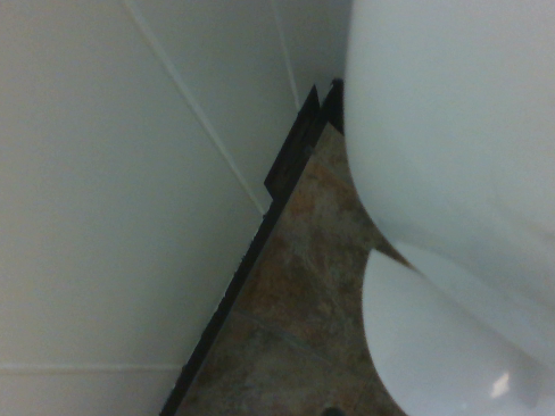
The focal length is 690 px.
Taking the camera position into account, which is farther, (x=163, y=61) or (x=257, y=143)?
(x=257, y=143)

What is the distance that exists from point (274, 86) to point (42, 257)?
11.86 inches

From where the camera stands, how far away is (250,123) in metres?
0.597

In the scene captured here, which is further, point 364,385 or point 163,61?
point 364,385

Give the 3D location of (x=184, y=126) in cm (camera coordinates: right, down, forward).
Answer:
(-6.3, -5.6, 47.0)

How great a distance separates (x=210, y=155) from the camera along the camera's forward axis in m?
0.541

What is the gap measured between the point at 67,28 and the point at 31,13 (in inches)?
1.03

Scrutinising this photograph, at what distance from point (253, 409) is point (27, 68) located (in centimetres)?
63.7

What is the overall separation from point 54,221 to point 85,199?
0.027 m

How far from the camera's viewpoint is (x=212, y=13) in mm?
434

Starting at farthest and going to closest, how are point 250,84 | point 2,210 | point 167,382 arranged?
point 167,382, point 250,84, point 2,210

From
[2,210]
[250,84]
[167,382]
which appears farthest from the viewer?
[167,382]

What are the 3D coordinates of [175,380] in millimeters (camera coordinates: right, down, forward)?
(-108, 183, 750)

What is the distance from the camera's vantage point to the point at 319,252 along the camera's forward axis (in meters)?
0.881

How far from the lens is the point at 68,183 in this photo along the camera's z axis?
1.196 feet

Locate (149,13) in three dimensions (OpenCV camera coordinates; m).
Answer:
(-0.068, -0.104, 0.365)

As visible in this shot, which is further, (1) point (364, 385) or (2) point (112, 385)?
(1) point (364, 385)

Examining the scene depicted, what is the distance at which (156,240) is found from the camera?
20.21 inches

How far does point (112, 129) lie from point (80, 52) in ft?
0.211

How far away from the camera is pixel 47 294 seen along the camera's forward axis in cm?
39.5

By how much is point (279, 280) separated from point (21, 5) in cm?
63.2

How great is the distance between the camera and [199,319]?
72.8 cm

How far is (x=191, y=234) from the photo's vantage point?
58.2 centimetres
